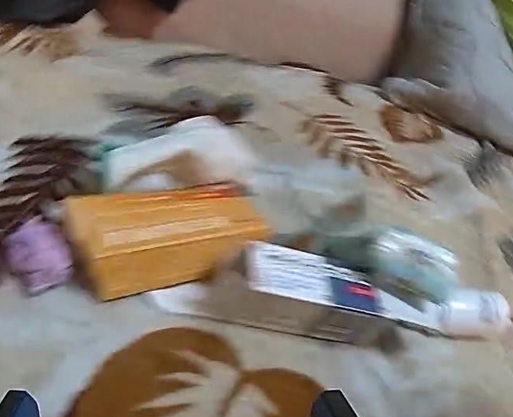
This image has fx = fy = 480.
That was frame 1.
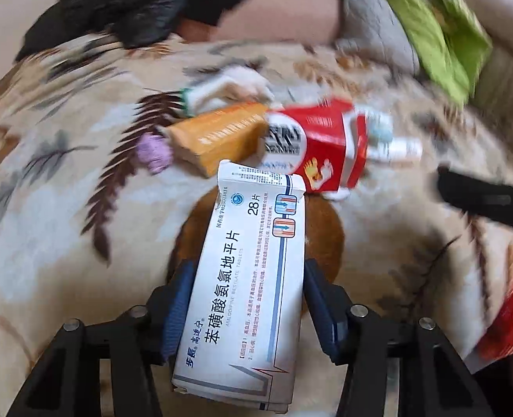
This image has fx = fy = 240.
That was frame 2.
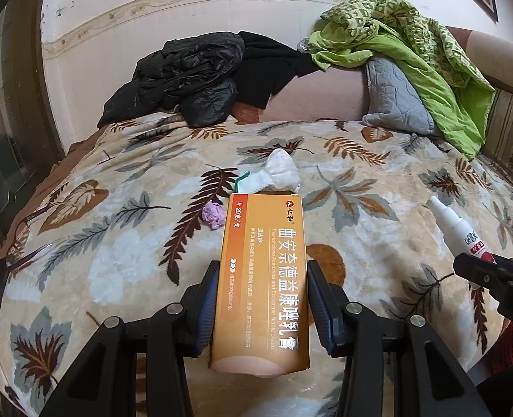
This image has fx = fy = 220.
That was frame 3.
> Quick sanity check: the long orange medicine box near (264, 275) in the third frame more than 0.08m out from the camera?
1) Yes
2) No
1
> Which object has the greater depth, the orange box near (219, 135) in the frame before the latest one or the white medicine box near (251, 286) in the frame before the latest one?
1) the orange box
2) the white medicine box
1
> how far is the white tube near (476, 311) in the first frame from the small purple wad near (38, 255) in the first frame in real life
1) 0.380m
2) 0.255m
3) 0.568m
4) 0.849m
2
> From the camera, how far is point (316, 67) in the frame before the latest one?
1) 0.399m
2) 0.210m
1
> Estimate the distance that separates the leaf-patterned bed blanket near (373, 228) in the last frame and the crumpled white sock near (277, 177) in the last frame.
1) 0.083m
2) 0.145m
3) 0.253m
2
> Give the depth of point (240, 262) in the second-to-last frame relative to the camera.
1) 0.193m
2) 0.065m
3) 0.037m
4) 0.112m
4
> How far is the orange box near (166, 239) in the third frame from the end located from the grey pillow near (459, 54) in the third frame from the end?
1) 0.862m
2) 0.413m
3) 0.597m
3
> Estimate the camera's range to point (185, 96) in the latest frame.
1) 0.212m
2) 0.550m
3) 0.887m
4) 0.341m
2
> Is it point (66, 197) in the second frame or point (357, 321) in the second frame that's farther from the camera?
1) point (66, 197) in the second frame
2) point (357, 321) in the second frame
1
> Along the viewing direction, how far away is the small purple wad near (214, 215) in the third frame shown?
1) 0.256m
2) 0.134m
1
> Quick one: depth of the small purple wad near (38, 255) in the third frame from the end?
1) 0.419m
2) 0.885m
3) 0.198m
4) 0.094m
3
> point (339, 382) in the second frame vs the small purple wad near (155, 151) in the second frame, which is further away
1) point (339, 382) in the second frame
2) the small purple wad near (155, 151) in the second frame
2
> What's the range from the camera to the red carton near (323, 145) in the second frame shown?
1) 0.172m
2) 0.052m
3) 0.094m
1
